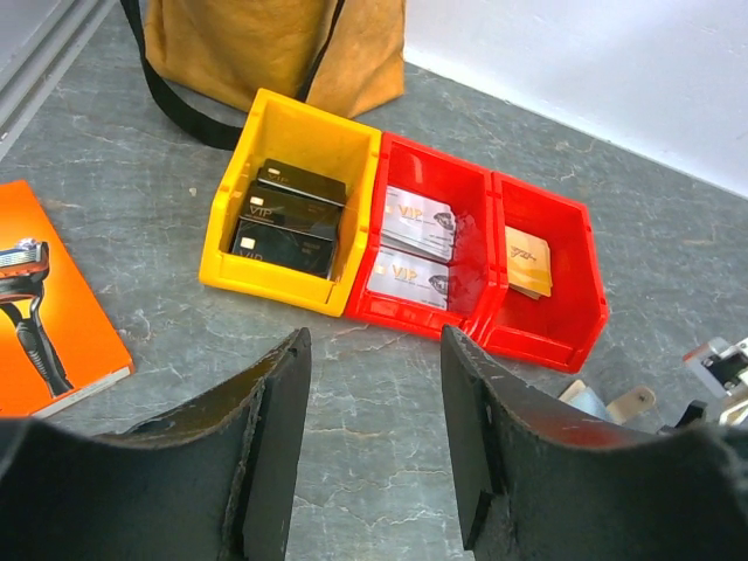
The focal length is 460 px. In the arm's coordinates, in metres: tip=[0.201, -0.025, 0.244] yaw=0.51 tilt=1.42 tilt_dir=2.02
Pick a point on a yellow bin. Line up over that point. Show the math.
Yellow bin: at (286, 131)
Going straight down, the gripper lands at: (267, 463)
Gap right in the image: about -0.026 m, ignoring height (the point only appears right of the landing spot because of the viewpoint)
Gap up in the image: about 0.286 m
Image right, in the arm's axes = (cos(yaw), sin(yaw)) = (cos(0.51), sin(0.51)) = (0.873, 0.488)
Image up, in the arm's axes = (-sin(yaw), cos(yaw)) = (-0.488, 0.873)
Move = gap right * image right + gap up * image up = -0.026 * (0.873, 0.488) + 0.286 * (-0.488, 0.873) = (-0.162, 0.237) m
New position = tip + move = (0.201, -0.025) + (-0.162, 0.237) = (0.039, 0.212) m
Length of the move = sqrt((-0.162)^2 + 0.237^2) = 0.287 m
Lined up to begin with (within 0.02 m)? 0.287 >= 0.02, so no
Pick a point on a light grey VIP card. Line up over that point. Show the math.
Light grey VIP card: at (401, 275)
Going straight down, the gripper lands at: (267, 463)
Gap right in the image: about 0.109 m
Gap up in the image: about 0.182 m
Image right, in the arm's axes = (cos(yaw), sin(yaw)) = (cos(0.51), sin(0.51)) = (0.873, 0.488)
Image up, in the arm's axes = (-sin(yaw), cos(yaw)) = (-0.488, 0.873)
Move = gap right * image right + gap up * image up = 0.109 * (0.873, 0.488) + 0.182 * (-0.488, 0.873) = (0.006, 0.212) m
New position = tip + move = (0.201, -0.025) + (0.006, 0.212) = (0.207, 0.187) m
Length of the move = sqrt(0.006^2 + 0.212^2) = 0.212 m
Lined up to begin with (within 0.02 m)? 0.212 >= 0.02, so no
